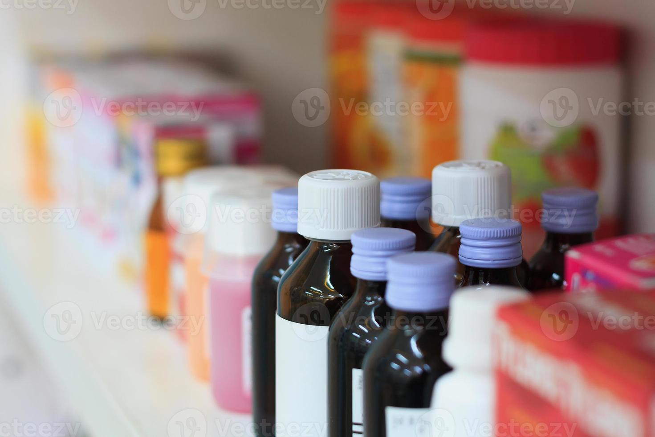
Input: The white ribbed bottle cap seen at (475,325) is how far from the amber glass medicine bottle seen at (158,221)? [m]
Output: 0.385 meters.
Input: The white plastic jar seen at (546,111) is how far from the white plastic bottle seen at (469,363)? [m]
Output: 0.339 meters.
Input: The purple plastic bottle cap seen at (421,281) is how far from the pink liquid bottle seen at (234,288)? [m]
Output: 0.178 meters.
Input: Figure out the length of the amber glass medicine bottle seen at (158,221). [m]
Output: 0.114 meters.
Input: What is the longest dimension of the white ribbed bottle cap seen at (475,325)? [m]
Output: 0.034 meters.
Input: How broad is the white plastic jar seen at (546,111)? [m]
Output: 0.104 meters.
